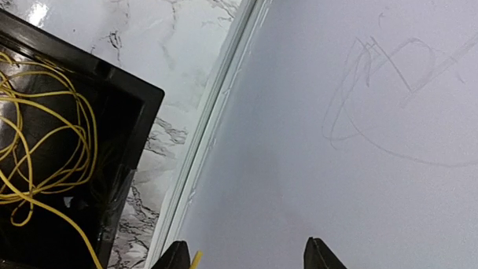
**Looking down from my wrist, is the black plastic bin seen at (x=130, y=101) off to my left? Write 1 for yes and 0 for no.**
1

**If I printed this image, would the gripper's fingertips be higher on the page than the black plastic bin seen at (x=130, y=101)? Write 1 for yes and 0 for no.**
0

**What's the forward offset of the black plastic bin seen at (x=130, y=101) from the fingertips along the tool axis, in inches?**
2.3 in

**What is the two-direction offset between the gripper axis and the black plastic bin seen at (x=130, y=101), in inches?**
2.3 in to the left, 1.4 in up

